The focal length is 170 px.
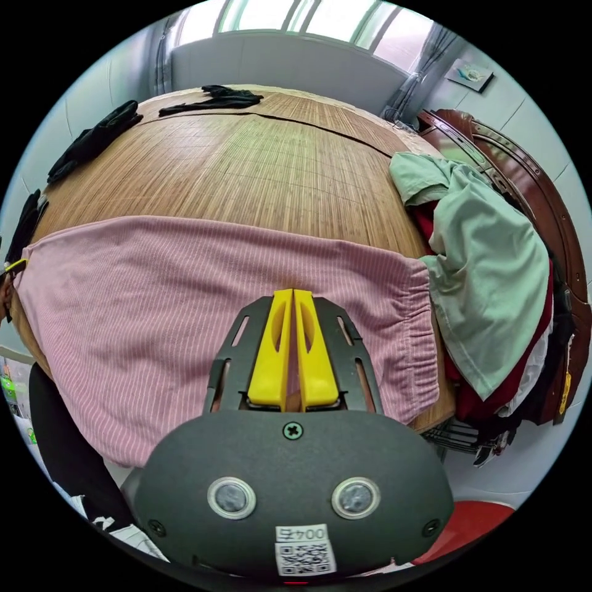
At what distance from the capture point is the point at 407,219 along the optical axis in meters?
0.293

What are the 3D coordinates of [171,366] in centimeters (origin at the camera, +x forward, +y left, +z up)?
(11.4, 10.5, -5.5)

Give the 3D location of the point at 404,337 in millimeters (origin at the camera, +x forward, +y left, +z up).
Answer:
(166, -121, -41)

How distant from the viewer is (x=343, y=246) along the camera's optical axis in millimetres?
182

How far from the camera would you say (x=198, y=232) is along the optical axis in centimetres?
15.6

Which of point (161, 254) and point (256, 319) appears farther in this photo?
point (161, 254)

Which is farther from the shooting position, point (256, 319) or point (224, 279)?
point (224, 279)

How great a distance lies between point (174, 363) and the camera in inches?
4.56

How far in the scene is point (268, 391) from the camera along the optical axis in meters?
0.061

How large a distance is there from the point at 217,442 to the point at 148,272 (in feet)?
0.563

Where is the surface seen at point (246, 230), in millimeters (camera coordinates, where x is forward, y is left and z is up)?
(168, 52, 74)

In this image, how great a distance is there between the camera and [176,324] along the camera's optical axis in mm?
128

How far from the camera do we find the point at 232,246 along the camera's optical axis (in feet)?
0.535

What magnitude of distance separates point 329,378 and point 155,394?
0.144 m

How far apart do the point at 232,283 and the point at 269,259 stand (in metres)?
0.044

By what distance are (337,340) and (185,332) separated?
0.410ft

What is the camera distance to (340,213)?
24.3 centimetres

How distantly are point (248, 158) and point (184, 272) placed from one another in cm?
25.5

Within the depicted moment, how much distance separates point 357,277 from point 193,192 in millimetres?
256

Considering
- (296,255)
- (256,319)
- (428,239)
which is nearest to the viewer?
(256,319)

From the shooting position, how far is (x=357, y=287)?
18.0 centimetres

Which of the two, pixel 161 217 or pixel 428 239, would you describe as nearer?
pixel 161 217

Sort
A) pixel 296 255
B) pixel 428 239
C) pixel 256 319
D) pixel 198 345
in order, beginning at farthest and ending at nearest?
pixel 428 239 → pixel 296 255 → pixel 198 345 → pixel 256 319
